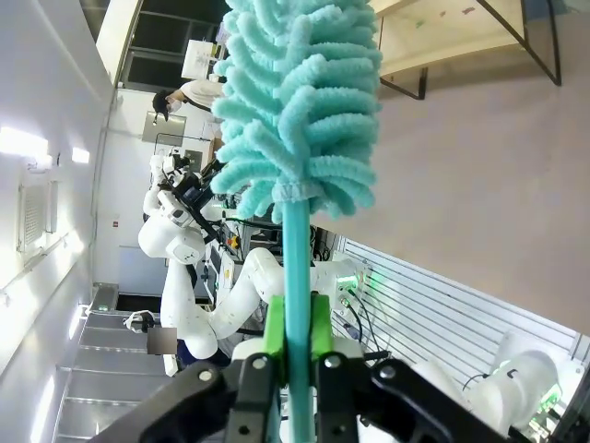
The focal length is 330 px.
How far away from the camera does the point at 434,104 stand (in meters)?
0.756

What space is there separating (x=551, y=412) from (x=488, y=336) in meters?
0.271

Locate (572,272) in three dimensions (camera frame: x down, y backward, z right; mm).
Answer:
(75, -428, 479)

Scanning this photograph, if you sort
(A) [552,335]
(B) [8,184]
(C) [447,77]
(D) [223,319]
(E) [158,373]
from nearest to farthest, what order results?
(A) [552,335] < (C) [447,77] < (D) [223,319] < (B) [8,184] < (E) [158,373]

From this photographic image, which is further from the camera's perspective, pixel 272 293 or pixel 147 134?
pixel 147 134

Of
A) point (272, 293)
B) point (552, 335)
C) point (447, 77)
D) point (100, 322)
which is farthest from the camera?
point (100, 322)

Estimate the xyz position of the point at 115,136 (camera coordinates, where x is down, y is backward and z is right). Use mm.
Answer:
(-1620, -5087, -3113)

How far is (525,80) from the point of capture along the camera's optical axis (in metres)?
0.514

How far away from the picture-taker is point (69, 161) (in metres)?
3.414

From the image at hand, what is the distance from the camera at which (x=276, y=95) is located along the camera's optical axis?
118mm

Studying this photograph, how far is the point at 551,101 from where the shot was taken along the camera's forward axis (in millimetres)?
463

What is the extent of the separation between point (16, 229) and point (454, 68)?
3048 mm

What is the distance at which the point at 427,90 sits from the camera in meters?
0.778

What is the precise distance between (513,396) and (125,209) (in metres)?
6.048

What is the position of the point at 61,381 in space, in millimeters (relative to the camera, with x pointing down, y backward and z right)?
(1768, -2906, -2704)

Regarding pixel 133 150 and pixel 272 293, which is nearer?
pixel 272 293

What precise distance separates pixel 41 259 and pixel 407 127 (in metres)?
3.489

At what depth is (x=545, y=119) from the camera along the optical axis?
48.0 cm

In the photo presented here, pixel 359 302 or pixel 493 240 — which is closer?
pixel 493 240

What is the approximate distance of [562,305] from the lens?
436mm

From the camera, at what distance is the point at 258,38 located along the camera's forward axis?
11.5 centimetres

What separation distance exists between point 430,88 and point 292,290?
826mm

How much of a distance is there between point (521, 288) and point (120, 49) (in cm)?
632.4
